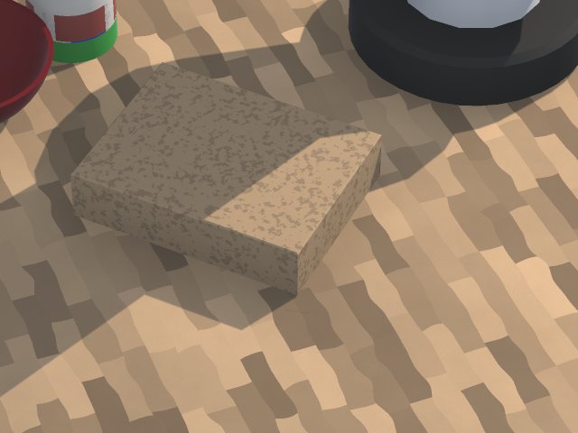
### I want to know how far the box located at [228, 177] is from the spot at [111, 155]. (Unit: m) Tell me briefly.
Estimated: 0.06 m.

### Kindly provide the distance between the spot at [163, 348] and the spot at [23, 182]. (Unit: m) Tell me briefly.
Best guess: 0.14 m.

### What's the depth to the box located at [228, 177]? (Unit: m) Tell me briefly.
1.29 m from the camera.

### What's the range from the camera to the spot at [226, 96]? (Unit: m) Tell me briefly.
Roughly 1.34 m.

